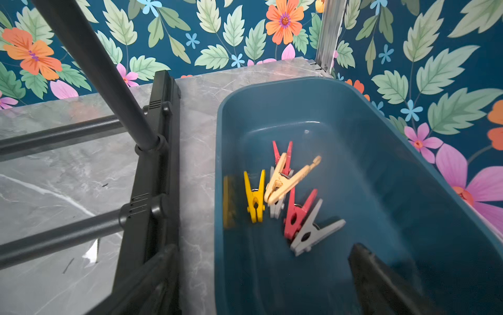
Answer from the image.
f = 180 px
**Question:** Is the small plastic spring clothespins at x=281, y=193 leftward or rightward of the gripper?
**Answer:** Right.

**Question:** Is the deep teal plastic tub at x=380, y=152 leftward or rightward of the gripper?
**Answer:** Right.

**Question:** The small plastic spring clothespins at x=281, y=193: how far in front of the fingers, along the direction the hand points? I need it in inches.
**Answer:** Approx. 3.6 inches.

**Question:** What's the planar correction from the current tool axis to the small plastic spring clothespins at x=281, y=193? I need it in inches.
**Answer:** Right by 0.9 inches, then down by 1.3 inches.

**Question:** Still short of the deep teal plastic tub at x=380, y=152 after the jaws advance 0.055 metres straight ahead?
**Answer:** Yep.

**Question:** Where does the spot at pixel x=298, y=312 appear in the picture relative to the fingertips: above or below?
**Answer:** Below.

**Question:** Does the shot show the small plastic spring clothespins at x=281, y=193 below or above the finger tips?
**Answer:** Above.

